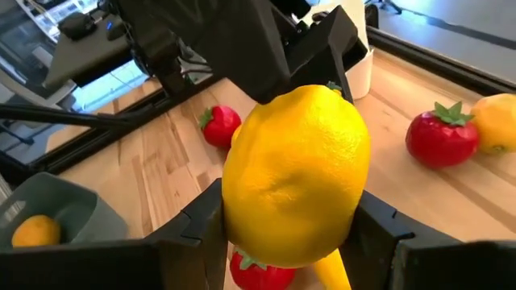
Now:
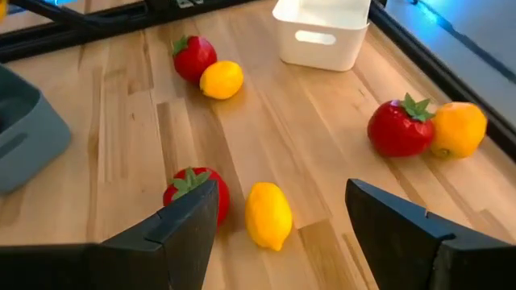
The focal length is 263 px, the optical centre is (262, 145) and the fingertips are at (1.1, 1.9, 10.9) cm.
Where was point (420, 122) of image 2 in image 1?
[460, 126]
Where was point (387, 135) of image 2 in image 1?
[430, 148]
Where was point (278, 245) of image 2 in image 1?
out of view
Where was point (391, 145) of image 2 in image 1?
[438, 156]
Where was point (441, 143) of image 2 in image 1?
[491, 141]
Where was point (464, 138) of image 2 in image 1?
[512, 129]
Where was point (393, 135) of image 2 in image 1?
[436, 146]
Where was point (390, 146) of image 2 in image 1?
[437, 157]
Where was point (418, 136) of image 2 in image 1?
[464, 140]
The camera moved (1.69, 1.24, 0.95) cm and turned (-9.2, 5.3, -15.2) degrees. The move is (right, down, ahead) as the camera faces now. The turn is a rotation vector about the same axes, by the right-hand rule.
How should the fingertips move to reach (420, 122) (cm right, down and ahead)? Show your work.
Same point in image 1: (460, 126)
Lens distortion: small, but there's too little parallax to triangulate reliably
Depth by eye ≈ 28.0 cm
Right of the camera ≈ 17.0 cm
Down from the camera ≈ -2.5 cm
Offset = (right, down, depth) - fingertips = (17.0, -2.5, 28.0) - (1.1, 1.9, 10.9) = (15.9, -4.4, 17.1) cm
Between the fingers? no
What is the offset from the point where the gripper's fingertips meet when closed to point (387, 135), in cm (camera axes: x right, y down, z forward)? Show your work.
Same point in image 1: (430, 148)
Lens distortion: small
Corrected for the turn = (430, 148) rotated by (9.2, -5.3, 15.2) degrees = (397, 146)
Disparity in y = 146 - 135 = 11 px
Pixels from centre = 146 - 145 = 1 px
Depth = (focal length · move down - pixels from centre · move ahead) / disparity = (263 · 1.24 - 1 · 0.95) / 11 = (326.12 - 0.95) / 11 = 325.17 / 11 = 29.6 cm
Right of the camera = (x - centre x) · depth / focal length = (387 - 262) · 29.6 / 263 = 14.1 cm
Down from the camera = (y - centre y) · depth / focal length = (135 - 145) · 29.6 / 263 = -1.1 cm
Offset = (right, down, depth) - fingertips = (14.1, -1.1, 29.6) - (1.1, 1.9, 10.9) = (13.0, -3.0, 18.7) cm
Between the fingers? no
